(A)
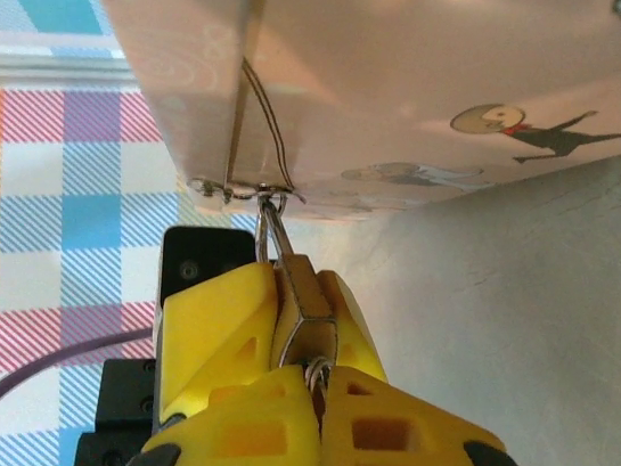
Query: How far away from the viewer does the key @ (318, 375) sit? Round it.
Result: 0.09 metres
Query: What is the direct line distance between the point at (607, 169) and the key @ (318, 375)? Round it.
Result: 0.09 metres
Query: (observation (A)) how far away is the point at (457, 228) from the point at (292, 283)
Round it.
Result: 0.11 metres
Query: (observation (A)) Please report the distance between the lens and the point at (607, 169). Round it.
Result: 0.12 metres
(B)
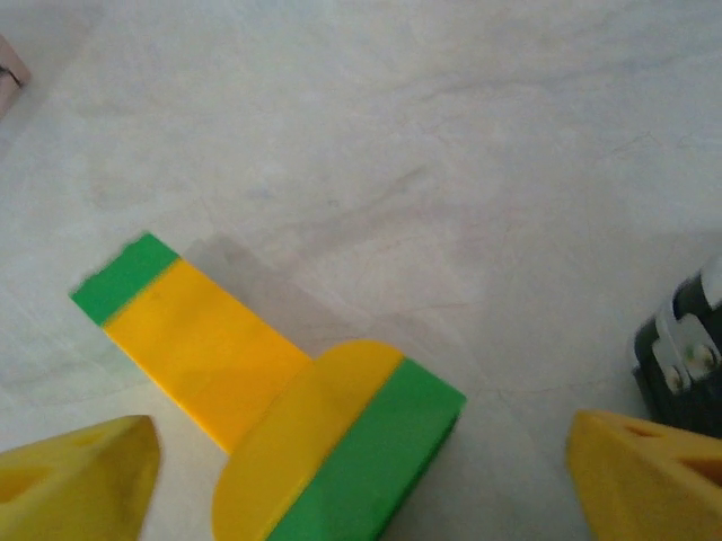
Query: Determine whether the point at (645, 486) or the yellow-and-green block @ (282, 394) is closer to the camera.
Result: the point at (645, 486)
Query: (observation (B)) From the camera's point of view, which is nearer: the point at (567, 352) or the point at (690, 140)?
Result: the point at (567, 352)
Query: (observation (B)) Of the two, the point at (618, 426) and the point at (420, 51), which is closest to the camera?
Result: the point at (618, 426)
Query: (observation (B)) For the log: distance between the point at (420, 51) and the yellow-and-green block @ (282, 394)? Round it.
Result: 0.21 metres
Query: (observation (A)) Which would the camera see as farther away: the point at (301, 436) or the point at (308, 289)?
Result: the point at (308, 289)
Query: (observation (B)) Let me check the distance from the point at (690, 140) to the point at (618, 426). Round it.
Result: 0.17 metres
